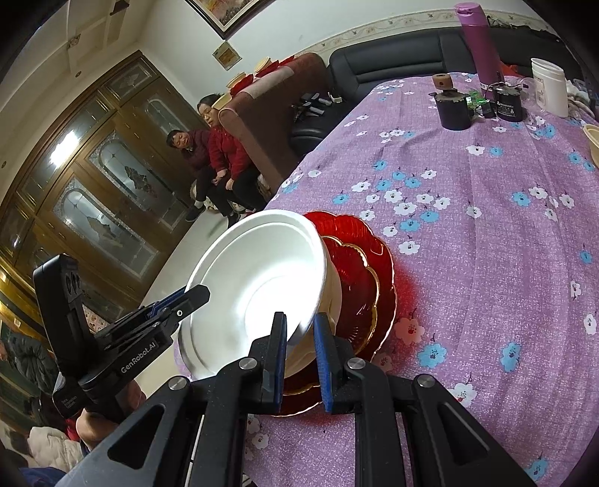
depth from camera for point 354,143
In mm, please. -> 369
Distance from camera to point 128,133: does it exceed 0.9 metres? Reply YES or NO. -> YES.
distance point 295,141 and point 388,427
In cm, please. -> 147.1
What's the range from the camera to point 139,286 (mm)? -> 2527
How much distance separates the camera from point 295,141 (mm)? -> 1300
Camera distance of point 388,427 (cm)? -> 4.7
